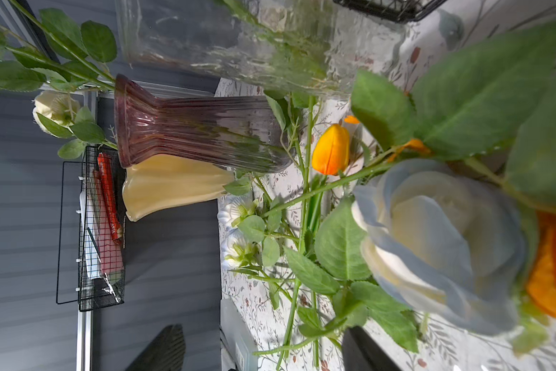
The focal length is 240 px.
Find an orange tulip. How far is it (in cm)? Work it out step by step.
Pixel: (331, 151)
Opposite edges: (314, 148), (349, 150)
Size in pixels = sqrt((349 - 314)^2 + (150 - 148)^2) = 35 px
Real size: about 3.3 cm
Depth = focal length * real size / size in pixels = 240 * 3.3 / 35 = 22.6 cm
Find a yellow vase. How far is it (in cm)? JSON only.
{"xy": [168, 181], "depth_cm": 43.2}
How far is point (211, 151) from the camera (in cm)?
30.4
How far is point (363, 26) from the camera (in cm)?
17.3
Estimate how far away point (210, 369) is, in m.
0.768
